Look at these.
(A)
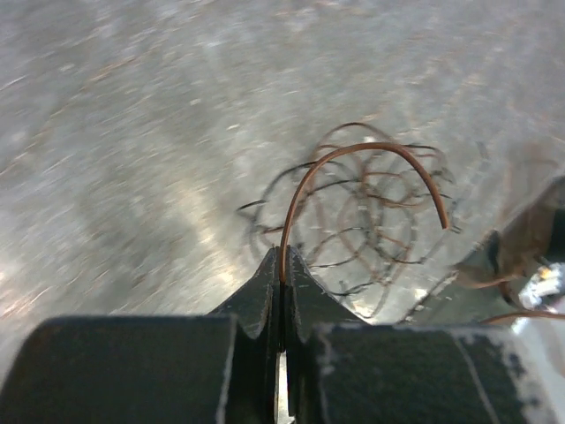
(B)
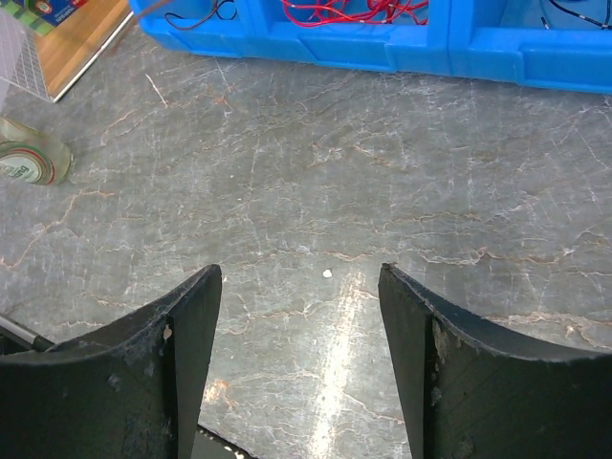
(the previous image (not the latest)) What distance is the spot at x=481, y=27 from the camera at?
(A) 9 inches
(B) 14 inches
B
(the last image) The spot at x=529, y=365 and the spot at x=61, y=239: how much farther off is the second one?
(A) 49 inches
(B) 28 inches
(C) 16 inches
C
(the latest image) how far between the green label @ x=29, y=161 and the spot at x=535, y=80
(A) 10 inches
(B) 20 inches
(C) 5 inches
B
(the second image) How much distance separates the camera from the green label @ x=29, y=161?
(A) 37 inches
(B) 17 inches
B
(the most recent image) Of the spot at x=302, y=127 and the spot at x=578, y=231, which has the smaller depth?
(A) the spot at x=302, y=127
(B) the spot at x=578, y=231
B
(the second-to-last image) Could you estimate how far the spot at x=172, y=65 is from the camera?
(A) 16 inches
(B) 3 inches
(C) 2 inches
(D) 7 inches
D
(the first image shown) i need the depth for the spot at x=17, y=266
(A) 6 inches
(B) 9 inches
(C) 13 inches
A
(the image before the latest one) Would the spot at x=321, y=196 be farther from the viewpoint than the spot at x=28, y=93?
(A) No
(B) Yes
B
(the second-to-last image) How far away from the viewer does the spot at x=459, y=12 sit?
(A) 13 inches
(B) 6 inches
A
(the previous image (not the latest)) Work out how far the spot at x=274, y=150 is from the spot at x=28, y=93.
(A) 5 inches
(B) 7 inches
A
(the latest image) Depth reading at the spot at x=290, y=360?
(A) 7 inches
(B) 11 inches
B
